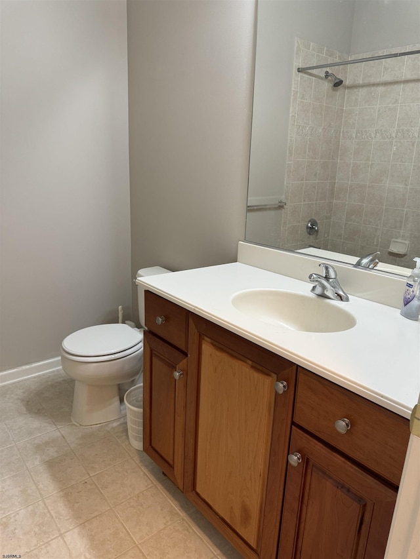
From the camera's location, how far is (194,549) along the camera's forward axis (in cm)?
149

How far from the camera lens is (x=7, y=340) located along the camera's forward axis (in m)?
2.42

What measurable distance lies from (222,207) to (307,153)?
48 centimetres

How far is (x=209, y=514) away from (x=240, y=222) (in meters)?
1.20

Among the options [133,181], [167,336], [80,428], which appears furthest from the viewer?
[133,181]

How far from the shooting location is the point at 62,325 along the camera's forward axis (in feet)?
8.58

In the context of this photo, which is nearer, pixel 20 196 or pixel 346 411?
pixel 346 411

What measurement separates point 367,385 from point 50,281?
2.04m

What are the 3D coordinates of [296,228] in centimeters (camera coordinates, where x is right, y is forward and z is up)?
(36, 180, 21)

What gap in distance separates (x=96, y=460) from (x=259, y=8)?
2.04m

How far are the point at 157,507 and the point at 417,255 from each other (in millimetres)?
1329

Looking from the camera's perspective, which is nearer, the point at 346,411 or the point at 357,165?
the point at 346,411

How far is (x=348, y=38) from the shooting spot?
1561mm

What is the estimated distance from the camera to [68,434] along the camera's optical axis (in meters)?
2.07

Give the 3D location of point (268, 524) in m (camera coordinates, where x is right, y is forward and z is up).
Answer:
(0.16, 1.22, -0.69)

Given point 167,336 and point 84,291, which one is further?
point 84,291

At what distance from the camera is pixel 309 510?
109cm

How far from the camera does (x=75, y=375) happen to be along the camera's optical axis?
2010mm

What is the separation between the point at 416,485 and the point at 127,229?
93.6 inches

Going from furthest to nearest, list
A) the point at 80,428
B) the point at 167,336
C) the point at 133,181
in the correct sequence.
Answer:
the point at 133,181
the point at 80,428
the point at 167,336

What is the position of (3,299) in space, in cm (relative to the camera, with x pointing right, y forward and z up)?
(-113, 236, -11)

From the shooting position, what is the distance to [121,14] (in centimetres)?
245

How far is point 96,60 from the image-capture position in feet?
7.90
